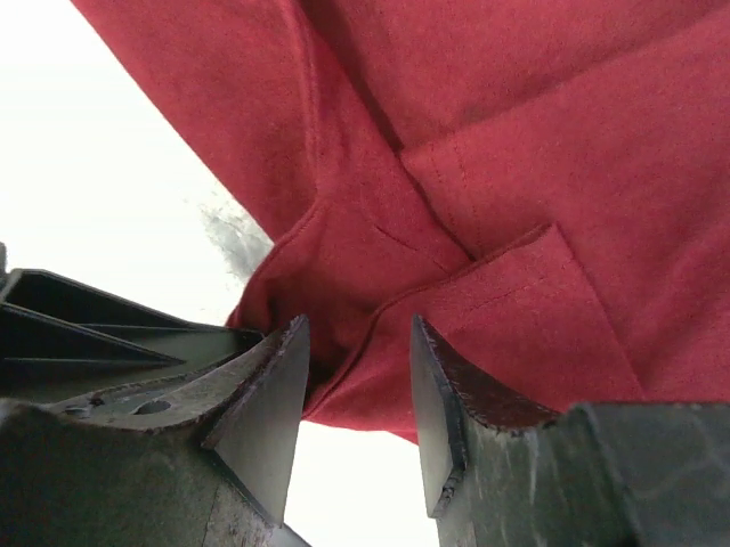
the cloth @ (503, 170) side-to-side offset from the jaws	42 mm to the right
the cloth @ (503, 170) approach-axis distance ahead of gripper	22 mm
